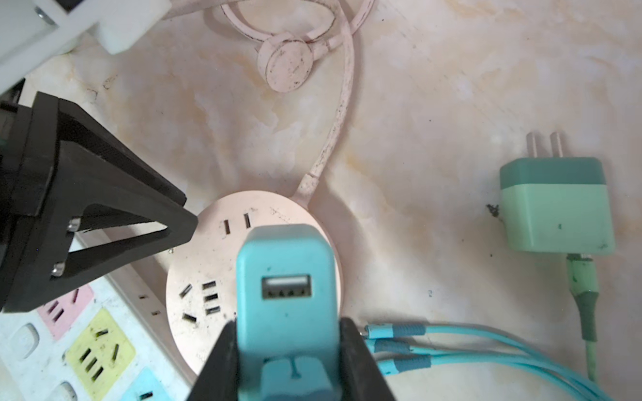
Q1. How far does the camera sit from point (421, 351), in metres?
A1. roughly 0.20 m

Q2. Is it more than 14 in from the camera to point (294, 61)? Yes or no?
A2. no

